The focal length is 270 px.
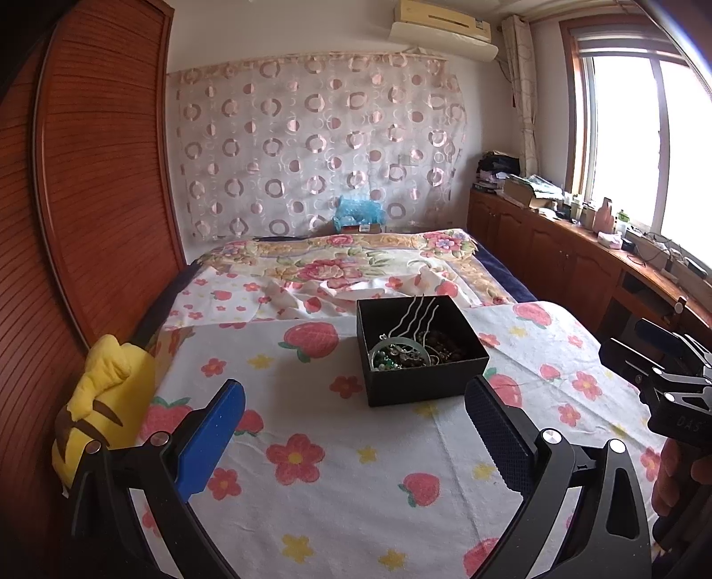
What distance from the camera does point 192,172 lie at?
166.6 centimetres

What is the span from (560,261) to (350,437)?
1588 mm

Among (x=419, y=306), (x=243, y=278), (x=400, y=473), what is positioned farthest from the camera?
(x=243, y=278)

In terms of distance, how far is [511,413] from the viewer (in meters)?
0.074

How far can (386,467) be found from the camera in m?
0.215

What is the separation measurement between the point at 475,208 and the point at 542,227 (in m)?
0.794

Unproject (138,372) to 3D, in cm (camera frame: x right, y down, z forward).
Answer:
(-43.5, 13.8, 40.7)

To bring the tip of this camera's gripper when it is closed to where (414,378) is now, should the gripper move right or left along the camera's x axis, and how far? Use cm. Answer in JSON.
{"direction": "right", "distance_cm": 5.7}

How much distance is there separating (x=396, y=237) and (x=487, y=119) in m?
1.528

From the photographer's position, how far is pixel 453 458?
219mm

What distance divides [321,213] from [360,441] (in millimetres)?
2005

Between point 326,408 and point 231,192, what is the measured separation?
6.696ft

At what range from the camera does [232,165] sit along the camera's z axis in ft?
5.618

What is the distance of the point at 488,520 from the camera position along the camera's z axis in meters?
0.157

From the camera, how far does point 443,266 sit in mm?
1212

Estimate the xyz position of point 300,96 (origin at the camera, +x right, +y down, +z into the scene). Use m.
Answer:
(-0.396, -1.484, 1.529)

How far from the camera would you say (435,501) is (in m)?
0.182

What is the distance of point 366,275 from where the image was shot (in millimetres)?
1129

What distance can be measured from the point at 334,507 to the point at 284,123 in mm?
2113

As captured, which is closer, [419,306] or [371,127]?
[419,306]

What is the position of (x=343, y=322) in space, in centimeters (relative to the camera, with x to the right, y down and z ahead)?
(-1.8, 2.9, 40.6)

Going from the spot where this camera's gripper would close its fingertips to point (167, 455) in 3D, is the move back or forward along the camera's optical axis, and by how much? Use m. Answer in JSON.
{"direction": "back", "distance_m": 0.075}

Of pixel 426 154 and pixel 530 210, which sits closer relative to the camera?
pixel 530 210

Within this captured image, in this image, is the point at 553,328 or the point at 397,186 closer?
the point at 553,328

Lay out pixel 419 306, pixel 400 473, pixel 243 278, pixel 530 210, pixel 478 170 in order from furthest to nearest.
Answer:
pixel 478 170, pixel 530 210, pixel 243 278, pixel 419 306, pixel 400 473

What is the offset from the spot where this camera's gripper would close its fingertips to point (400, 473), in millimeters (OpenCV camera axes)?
(41, 119, 79)

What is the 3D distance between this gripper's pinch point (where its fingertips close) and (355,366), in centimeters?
20.3
